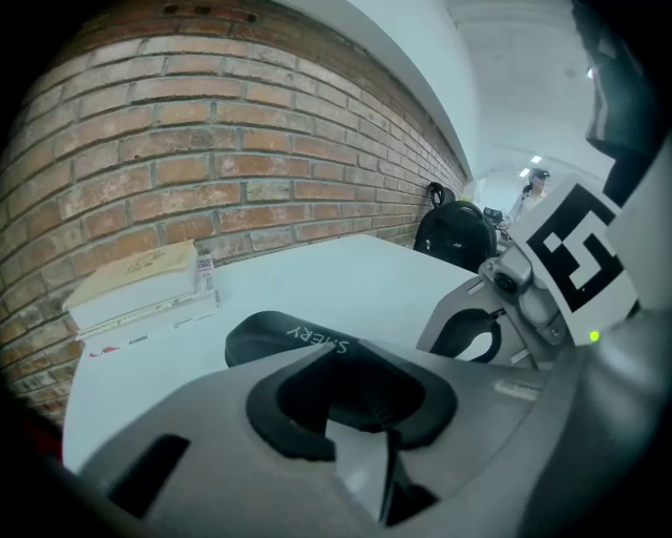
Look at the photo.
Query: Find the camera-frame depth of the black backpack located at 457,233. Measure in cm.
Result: 51.0 centimetres
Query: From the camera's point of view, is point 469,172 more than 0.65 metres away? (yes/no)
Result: Yes
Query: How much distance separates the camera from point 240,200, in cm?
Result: 30.3 centimetres
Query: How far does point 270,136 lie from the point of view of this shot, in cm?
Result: 28.3 centimetres
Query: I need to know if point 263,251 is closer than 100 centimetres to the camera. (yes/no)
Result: Yes
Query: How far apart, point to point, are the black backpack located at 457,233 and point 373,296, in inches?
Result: 19.0 inches
